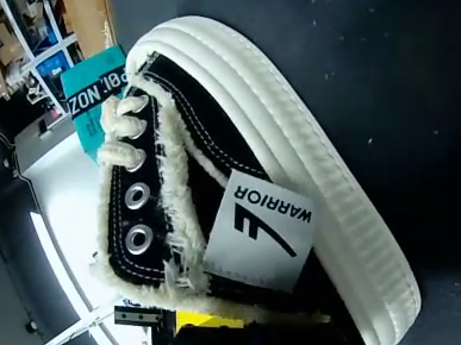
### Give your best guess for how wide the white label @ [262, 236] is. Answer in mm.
Roughly 34 millimeters

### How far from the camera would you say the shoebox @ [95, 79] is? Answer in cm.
Roughly 37.4 centimeters

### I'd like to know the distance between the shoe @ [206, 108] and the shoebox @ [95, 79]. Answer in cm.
Roughly 44.0 centimeters

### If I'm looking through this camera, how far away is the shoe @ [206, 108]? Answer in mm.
Roughly 104 millimeters

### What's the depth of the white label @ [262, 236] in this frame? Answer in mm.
Roughly 86 millimeters

